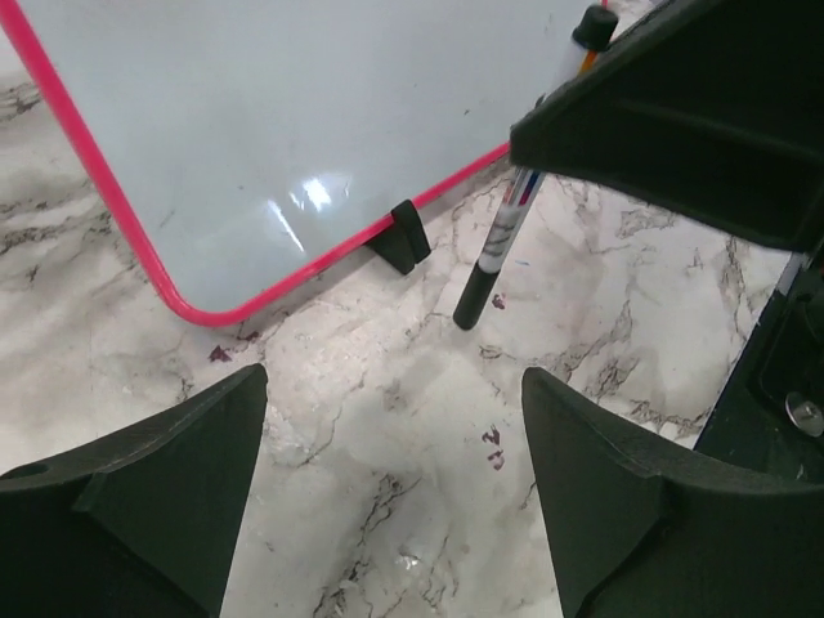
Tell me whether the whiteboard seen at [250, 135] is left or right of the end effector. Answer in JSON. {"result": "left"}
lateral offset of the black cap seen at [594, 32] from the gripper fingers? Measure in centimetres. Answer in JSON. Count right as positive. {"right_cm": 5.1}
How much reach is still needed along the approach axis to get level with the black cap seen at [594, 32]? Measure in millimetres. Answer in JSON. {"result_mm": 51}
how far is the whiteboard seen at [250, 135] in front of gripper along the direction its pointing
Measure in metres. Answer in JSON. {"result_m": 0.096}
